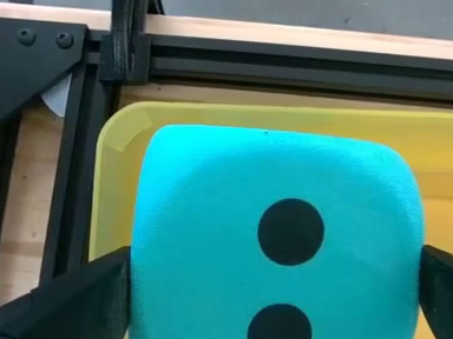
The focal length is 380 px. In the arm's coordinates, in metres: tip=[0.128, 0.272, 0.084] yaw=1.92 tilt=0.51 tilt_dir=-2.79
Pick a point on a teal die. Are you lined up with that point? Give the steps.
Teal die: pixel (274, 260)
Spot straight below the gripper: (278, 259)
Error right in the picture: about -0.002 m
Error up in the picture: about 0.000 m
Picture right, in the arm's axes = (cos(yaw), sin(yaw)) = (cos(1.92), sin(1.92)) = (-0.342, 0.940)
Picture up, in the arm's axes = (-sin(yaw), cos(yaw)) = (-0.940, -0.342)
Move = error right * picture right + error up * picture up = -0.002 * (-0.342, 0.940) + 0.000 * (-0.940, -0.342) = (0.001, -0.002) m
Goal = tip + move = (0.128, 0.272) + (0.001, -0.002) = (0.129, 0.270) m
Distance to move = sqrt(0.001^2 + (-0.002)^2) = 0.002 m
Lined up (within 0.02 m)? 0.002 < 0.02, so yes
